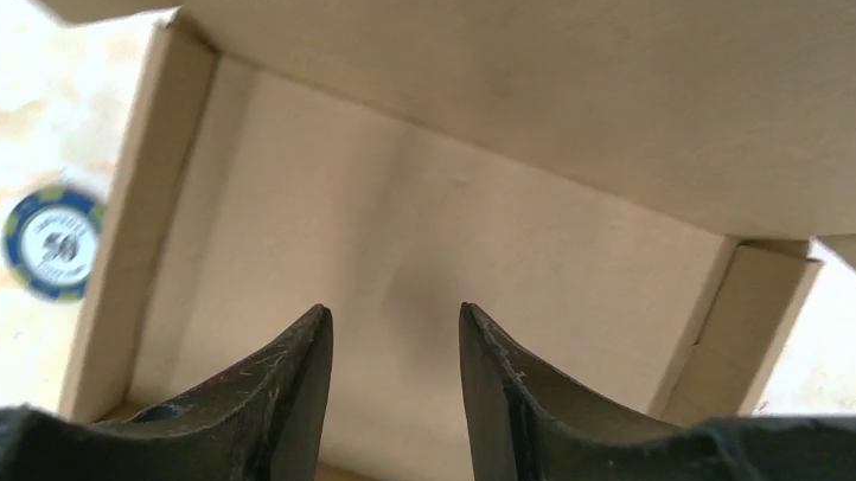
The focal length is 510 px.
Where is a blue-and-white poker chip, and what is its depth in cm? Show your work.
Location: (52, 242)
Opposite edges: (39, 294), (61, 185)
Span in the image = sqrt((61 - 39)^2 + (294 - 185)^2) = 111 px
True span: about 4.0 cm
Distance from the camera = focal length * true span / span in the image = 510 * 4.0 / 111 = 18.4 cm
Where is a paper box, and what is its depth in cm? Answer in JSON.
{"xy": [474, 230], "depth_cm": 17.9}
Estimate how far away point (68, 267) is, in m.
0.179
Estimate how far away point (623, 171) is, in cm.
15.0
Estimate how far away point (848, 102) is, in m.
0.080
